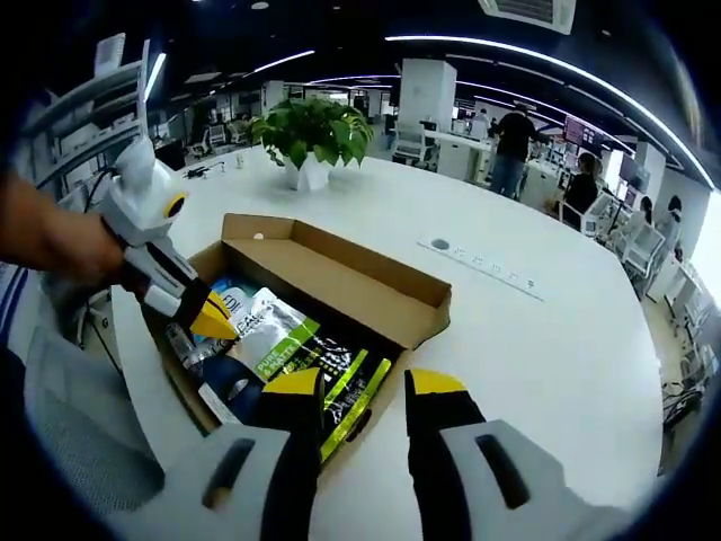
Would you say point (531, 130) is behind point (256, 138), depth-wise, from the camera's view? Answer in JSON.
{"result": true}
What's the camera depth reading for point (518, 192), in cm? Roughly is fine. Answer in JSON.
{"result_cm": 232}
Does point (437, 113) lie beyond 190 centimeters of the camera? Answer in JSON.
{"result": true}
If I'm looking through this camera, how far away is point (483, 247), in cm? Roughly is fine. Answer in JSON.
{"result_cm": 49}
